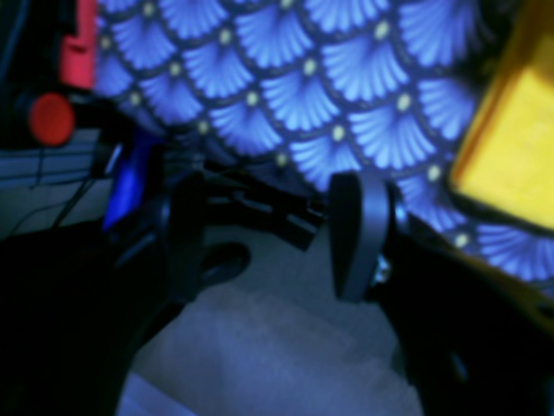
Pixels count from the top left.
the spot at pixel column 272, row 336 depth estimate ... 42.3 inches
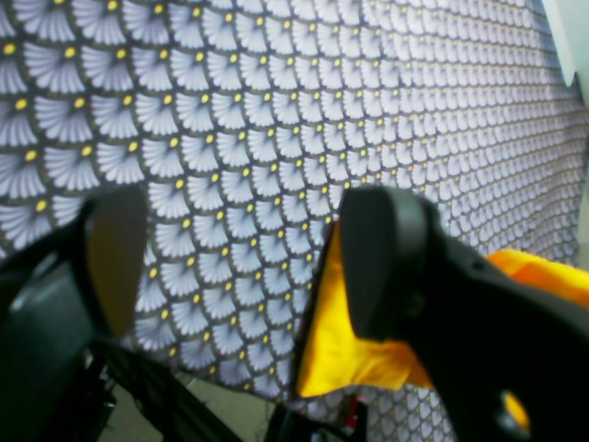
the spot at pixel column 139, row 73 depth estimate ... 8.6 inches
